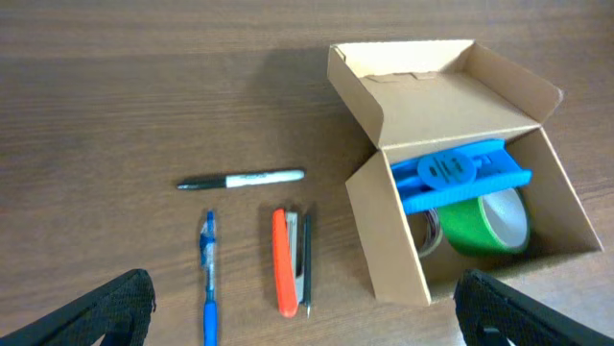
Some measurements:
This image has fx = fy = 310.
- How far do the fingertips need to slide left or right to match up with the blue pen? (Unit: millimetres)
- 101 millimeters left
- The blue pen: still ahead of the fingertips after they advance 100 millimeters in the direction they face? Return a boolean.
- True
